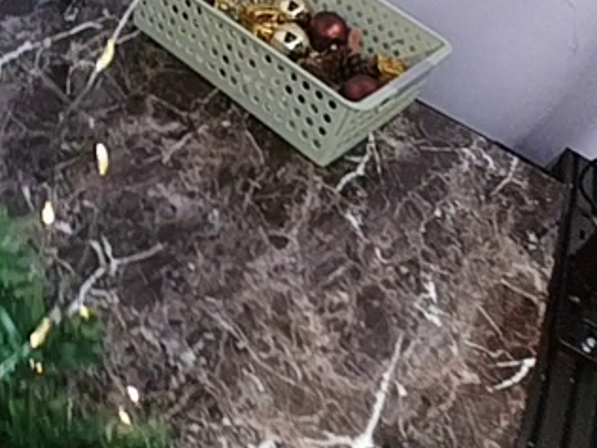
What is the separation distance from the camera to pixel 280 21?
0.69 metres

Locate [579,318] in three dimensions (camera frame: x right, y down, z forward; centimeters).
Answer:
(25.8, 9.0, 55.8)

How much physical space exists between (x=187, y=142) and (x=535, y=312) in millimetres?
349

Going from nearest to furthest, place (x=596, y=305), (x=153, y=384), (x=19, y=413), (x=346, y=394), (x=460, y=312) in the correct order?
(x=19, y=413), (x=153, y=384), (x=346, y=394), (x=460, y=312), (x=596, y=305)

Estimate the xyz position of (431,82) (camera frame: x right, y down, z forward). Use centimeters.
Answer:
(16.9, -17.2, 78.9)

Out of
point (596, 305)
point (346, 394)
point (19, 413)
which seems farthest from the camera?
point (596, 305)

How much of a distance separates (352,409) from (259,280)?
4.74 inches

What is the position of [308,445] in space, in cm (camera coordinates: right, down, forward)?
(1.1, 14.6, 41.6)

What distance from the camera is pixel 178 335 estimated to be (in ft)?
1.44

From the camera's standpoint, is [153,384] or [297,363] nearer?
[153,384]

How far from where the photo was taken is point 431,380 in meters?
0.48

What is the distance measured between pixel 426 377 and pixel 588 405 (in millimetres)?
159

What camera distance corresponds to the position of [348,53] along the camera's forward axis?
701 millimetres

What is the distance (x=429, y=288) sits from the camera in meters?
0.54

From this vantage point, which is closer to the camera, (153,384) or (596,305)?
(153,384)

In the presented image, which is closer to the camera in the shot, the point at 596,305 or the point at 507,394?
the point at 507,394

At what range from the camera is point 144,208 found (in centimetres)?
50.0

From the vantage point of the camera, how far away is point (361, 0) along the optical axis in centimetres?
70.3

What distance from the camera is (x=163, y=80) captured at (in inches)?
24.17

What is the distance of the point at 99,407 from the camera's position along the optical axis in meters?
0.38

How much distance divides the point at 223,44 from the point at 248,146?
10.0 centimetres

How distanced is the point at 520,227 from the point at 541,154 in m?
0.20

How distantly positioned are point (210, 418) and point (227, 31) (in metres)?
0.35
